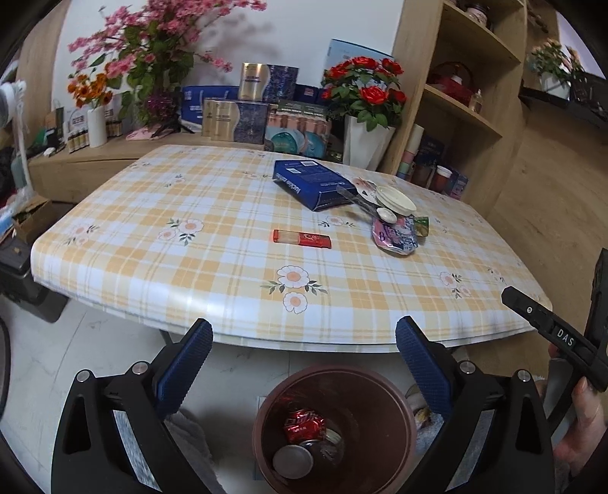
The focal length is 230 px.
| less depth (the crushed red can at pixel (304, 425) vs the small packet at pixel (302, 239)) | the small packet |
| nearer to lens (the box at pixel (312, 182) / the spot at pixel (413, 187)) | the box at pixel (312, 182) |
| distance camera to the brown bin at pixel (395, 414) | 315 mm |
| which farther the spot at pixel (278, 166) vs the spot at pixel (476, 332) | the spot at pixel (278, 166) |
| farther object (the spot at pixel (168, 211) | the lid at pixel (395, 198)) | the lid at pixel (395, 198) |
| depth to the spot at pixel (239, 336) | 232 mm |
